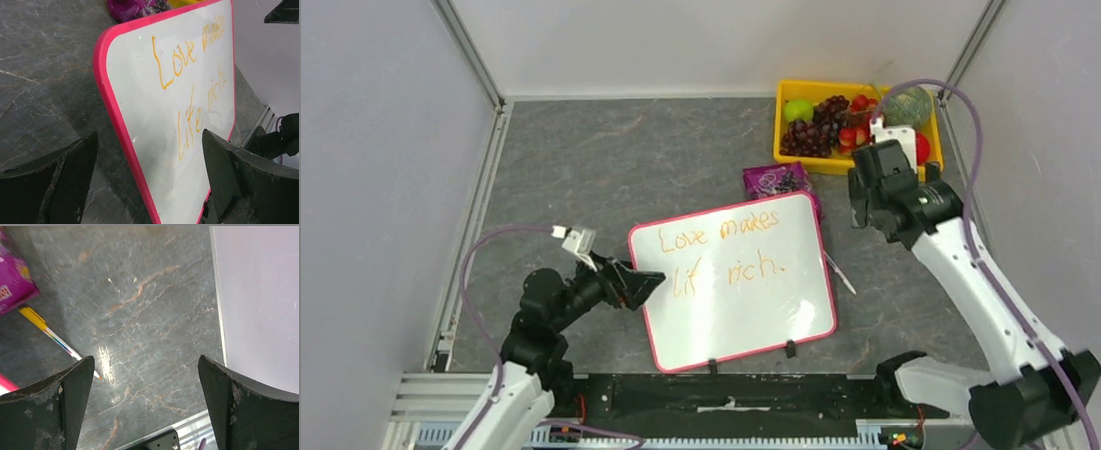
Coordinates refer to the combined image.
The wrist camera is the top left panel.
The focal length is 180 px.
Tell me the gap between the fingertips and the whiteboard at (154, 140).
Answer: ~0.6 centimetres
